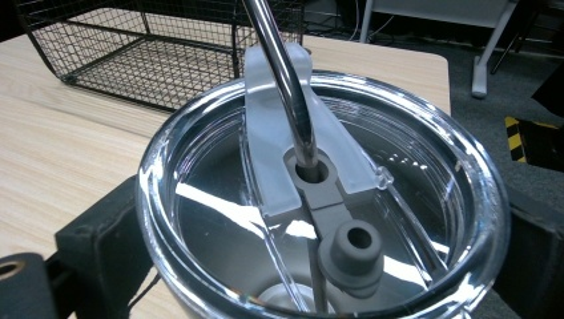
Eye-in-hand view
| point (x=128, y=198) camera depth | 0.07 meters |
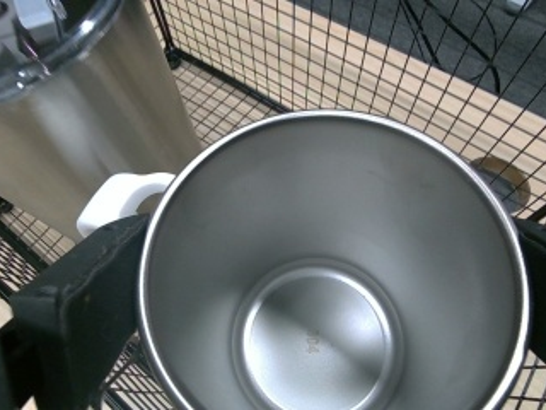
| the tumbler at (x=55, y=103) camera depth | 0.10 meters |
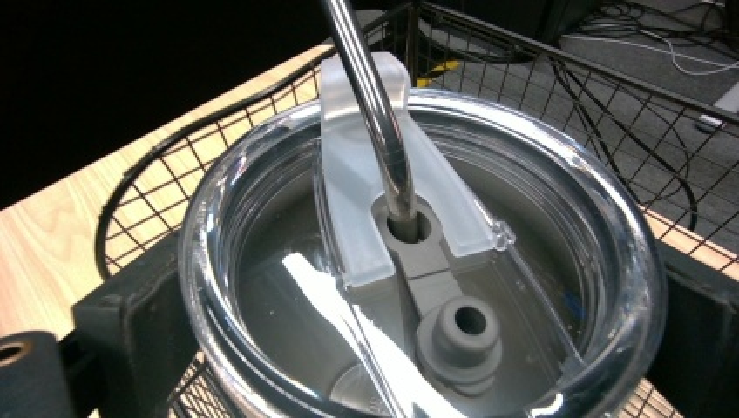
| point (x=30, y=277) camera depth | 0.30 meters |
